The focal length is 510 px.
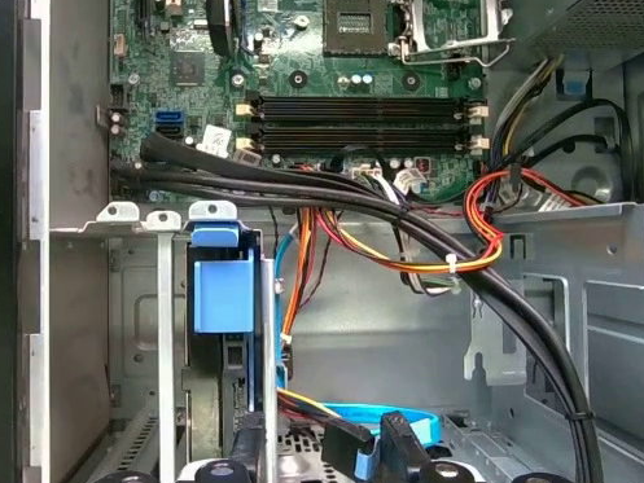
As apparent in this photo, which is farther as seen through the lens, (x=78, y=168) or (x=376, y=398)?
(x=376, y=398)

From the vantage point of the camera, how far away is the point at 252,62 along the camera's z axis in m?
0.33

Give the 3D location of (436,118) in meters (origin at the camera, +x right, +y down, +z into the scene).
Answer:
(0.074, -0.080, 0.336)

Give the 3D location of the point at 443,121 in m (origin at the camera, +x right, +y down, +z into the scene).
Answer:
(0.079, -0.079, 0.337)

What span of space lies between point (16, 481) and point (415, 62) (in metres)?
0.30

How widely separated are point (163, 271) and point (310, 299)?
0.562 feet

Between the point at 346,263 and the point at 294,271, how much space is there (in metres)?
0.07

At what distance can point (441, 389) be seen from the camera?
359mm

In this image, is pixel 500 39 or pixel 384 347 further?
pixel 384 347

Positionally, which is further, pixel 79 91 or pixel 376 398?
pixel 376 398

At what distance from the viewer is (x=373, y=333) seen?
35.4 cm

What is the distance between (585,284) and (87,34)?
0.29m

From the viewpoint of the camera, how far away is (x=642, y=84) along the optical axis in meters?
0.35

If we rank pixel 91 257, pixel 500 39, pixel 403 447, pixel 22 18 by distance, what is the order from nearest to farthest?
pixel 403 447, pixel 22 18, pixel 91 257, pixel 500 39

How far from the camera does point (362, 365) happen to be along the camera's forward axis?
35.2 centimetres

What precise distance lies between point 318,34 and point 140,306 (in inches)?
8.39

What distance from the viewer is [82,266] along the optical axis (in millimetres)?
277

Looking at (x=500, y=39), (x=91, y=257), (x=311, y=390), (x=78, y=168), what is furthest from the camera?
(x=311, y=390)

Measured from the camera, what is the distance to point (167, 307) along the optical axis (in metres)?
0.19

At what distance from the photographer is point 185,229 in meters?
0.19

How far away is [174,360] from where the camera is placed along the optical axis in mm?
189

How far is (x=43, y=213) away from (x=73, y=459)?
137mm

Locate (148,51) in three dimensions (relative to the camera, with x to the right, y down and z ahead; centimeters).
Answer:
(-11.1, -12.2, 31.8)
